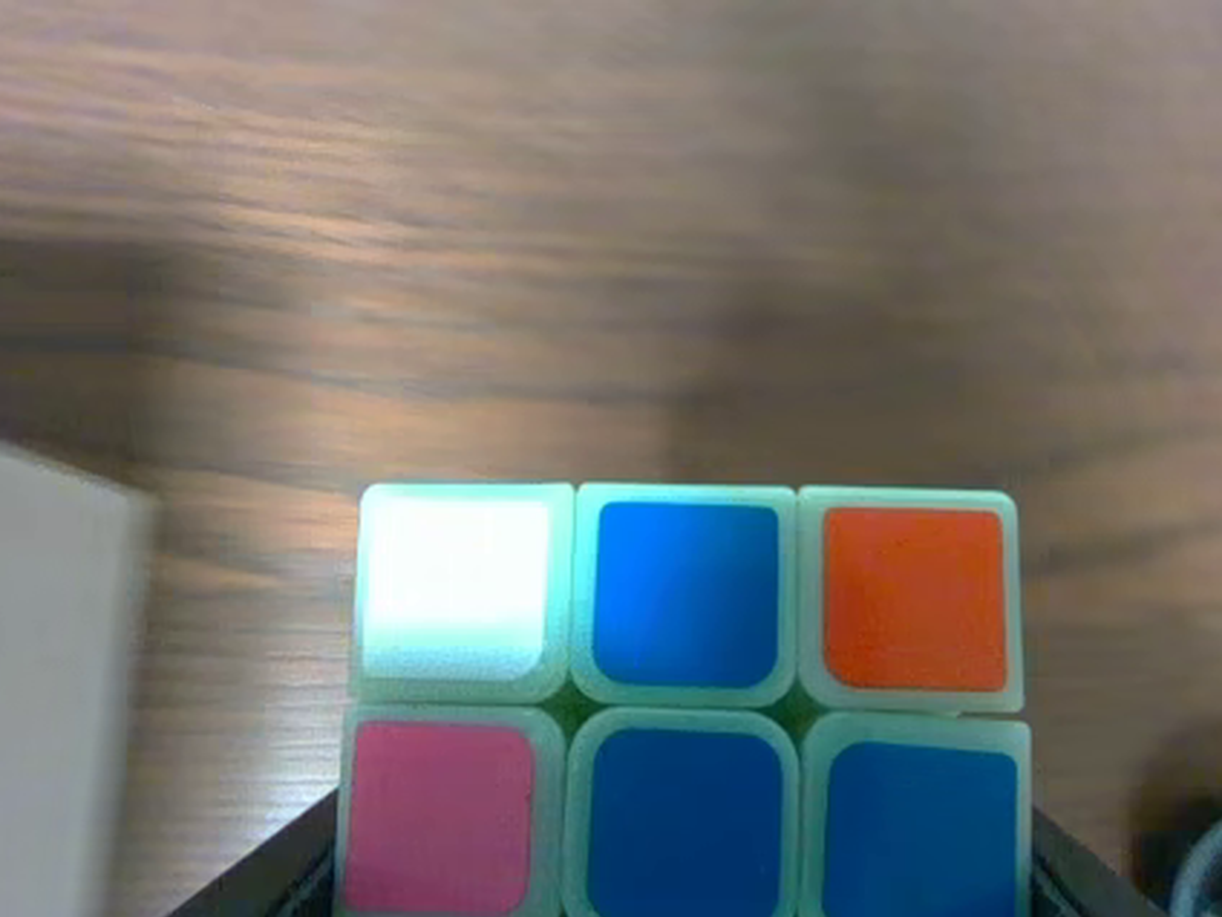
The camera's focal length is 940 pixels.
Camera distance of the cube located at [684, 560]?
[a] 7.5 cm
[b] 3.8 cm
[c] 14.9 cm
a

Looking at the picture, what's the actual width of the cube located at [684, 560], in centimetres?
1.7 cm

